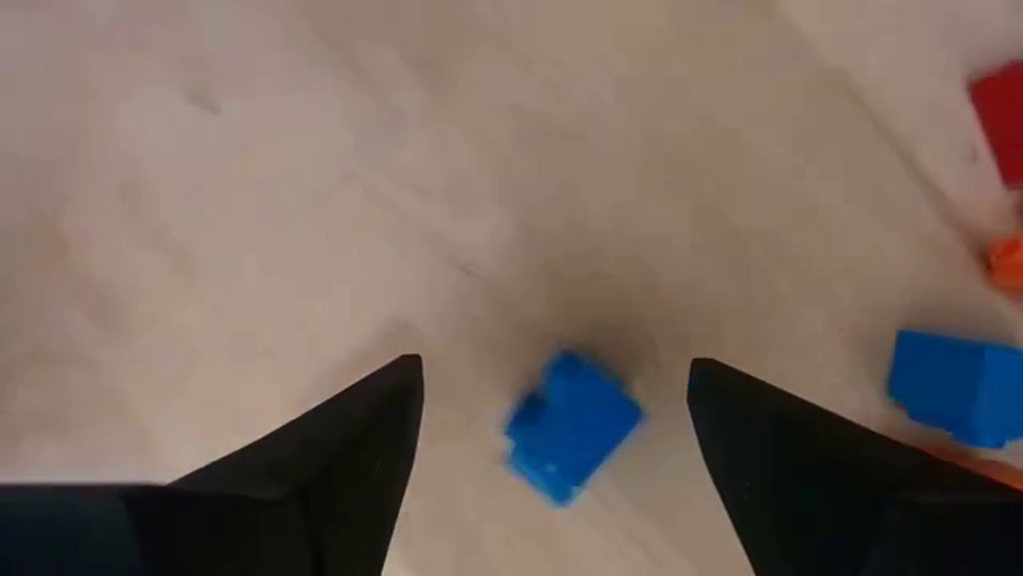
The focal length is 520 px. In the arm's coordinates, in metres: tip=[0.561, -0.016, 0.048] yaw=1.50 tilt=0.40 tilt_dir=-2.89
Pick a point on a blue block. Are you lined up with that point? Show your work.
Blue block: pixel (573, 418)
Where the gripper would land: (569, 364)
Gap right in the image ≈ 0.001 m
Gap up in the image ≈ -0.015 m
Image right, in the arm's axes = (cos(yaw), sin(yaw)) = (cos(1.50), sin(1.50)) = (0.071, 0.997)
Image up, in the arm's axes = (-sin(yaw), cos(yaw)) = (-0.997, 0.071)
Move = gap right × image right + gap up × image up = 0.001 × (0.071, 0.997) + (-0.015) × (-0.997, 0.071) = (0.015, 0.000) m
New position = tip + move = (0.561, -0.016) + (0.015, 0.000) = (0.576, -0.016) m
Distance to move = √(0.015² + 0.000²) = 0.015 m
Lined up (within 0.02 m)? 0.015 < 0.02, so yes
